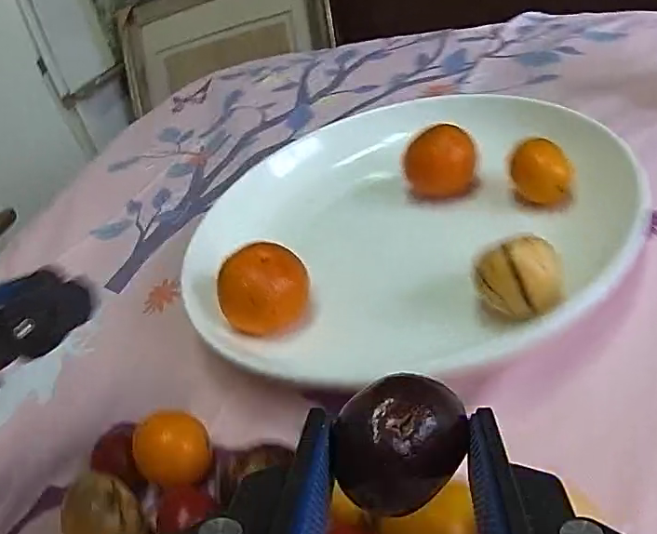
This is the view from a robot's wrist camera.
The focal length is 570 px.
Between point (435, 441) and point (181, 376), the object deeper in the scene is point (181, 376).
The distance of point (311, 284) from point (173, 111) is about 461 millimeters.
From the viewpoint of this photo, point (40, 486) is 277 millimeters away.
